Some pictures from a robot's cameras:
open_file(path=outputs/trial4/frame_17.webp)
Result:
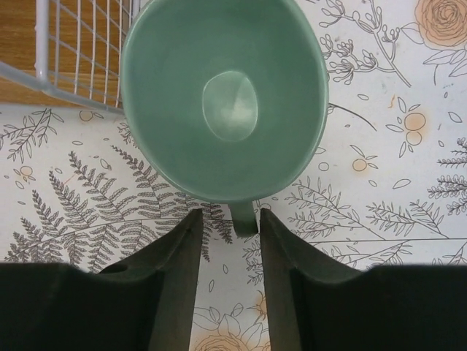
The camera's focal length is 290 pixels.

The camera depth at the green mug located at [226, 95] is 7.0 inches.
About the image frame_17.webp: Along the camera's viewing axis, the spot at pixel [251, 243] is 7.4 inches out.
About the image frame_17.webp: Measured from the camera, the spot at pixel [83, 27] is 6.4 inches away.
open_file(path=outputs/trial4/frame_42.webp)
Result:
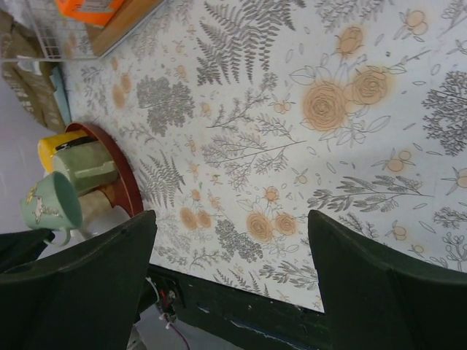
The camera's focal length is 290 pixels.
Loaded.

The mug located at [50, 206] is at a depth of 15.7 inches.
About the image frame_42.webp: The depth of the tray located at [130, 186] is 20.7 inches.
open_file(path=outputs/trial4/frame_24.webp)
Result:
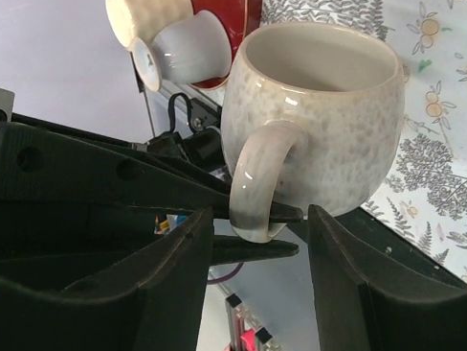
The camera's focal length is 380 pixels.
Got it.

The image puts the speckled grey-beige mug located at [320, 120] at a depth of 6.0 inches.
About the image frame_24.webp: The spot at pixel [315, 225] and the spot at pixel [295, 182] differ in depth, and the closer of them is the spot at pixel [315, 225].
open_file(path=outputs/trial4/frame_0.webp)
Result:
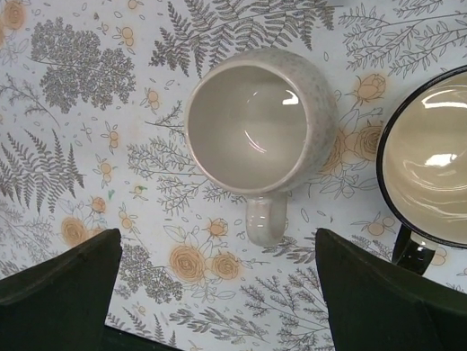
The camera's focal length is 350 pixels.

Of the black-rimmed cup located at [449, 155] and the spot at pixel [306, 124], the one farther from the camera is the black-rimmed cup located at [449, 155].
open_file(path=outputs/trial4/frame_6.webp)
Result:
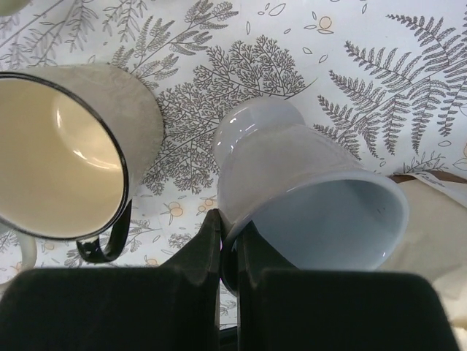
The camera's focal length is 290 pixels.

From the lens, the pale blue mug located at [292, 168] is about 4.5 inches away.
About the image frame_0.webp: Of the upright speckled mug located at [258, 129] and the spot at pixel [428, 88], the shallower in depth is the spot at pixel [428, 88].
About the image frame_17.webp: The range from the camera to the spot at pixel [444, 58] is 6.7 inches.
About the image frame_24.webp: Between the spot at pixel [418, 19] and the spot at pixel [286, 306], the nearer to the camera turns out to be the spot at pixel [418, 19].
